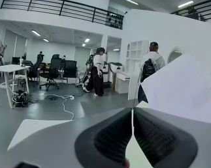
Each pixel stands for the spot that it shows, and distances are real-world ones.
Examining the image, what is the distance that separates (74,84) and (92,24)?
9.996ft

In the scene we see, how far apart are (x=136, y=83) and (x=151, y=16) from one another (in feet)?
8.237

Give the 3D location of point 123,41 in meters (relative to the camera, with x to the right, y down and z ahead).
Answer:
(0.868, -2.250, 4.833)

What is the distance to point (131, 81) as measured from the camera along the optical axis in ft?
10.103

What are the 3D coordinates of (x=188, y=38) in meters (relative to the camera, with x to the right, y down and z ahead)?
(1.966, -1.029, 1.645)

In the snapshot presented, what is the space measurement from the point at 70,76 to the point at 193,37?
4.486 m

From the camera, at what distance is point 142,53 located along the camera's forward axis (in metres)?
3.032

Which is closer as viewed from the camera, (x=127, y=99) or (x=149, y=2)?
(x=127, y=99)

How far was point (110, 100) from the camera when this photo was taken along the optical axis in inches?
122.98

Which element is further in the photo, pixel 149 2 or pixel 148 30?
pixel 149 2

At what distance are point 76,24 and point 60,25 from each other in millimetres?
769

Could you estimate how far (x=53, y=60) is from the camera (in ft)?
12.423

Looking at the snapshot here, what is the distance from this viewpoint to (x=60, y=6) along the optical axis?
3971 mm

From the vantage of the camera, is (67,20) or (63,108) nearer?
(63,108)

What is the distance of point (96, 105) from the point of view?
9.004ft

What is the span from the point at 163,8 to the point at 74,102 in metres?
8.782

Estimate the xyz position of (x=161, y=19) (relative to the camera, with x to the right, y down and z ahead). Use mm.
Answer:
(1719, -2045, 2327)

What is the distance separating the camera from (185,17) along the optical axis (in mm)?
1588

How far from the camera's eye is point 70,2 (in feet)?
13.153

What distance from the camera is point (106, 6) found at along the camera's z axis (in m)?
4.643

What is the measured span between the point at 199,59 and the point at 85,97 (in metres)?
3.344

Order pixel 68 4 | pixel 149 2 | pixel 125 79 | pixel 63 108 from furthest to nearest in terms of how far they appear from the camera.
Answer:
pixel 149 2 → pixel 68 4 → pixel 125 79 → pixel 63 108

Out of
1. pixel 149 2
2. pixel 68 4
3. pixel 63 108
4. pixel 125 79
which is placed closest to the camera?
pixel 63 108
